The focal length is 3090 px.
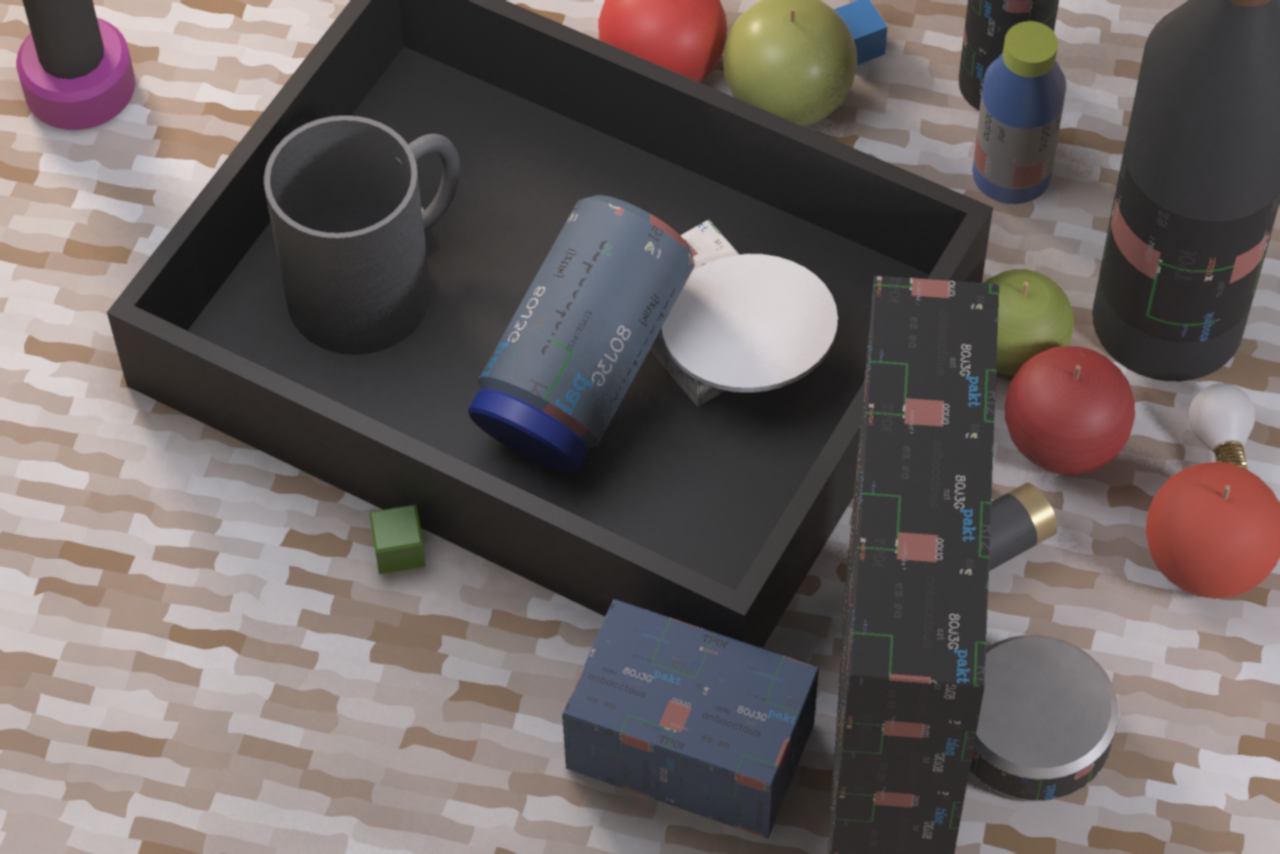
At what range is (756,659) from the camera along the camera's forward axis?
5.258 ft

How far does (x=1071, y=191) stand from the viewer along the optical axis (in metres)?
1.843

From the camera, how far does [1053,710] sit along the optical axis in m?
1.618

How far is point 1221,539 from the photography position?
5.382 ft

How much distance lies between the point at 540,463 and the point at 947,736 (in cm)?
42.9

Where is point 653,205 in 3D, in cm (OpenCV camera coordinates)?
(0.8, -13.2, 183.7)

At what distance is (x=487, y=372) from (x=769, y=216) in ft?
0.751

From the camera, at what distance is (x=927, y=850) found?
1.472m

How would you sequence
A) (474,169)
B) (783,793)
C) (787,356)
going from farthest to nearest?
(474,169) → (787,356) → (783,793)

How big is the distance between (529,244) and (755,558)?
0.250 meters

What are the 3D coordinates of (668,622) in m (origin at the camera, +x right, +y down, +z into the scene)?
(0.015, 0.102, 1.615)

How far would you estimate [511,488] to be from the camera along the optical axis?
1648 millimetres

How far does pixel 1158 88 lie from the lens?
1585 millimetres

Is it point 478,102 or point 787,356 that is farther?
point 478,102

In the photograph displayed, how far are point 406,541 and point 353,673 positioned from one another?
7.7 cm

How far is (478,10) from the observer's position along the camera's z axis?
1833 millimetres

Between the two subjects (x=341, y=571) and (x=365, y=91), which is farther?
(x=365, y=91)
